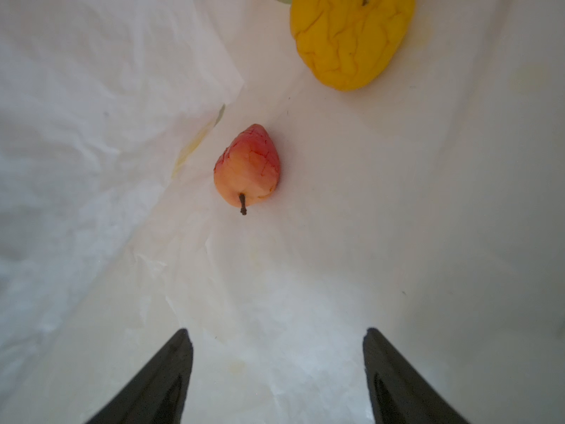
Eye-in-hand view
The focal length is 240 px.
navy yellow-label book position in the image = No navy yellow-label book in this image.
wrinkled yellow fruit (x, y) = (x=348, y=40)
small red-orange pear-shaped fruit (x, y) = (x=247, y=167)
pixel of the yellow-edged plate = Not in the image.
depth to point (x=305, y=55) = 13.9 cm.
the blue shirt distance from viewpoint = Not in this picture.
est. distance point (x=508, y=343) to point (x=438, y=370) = 3.0 cm.
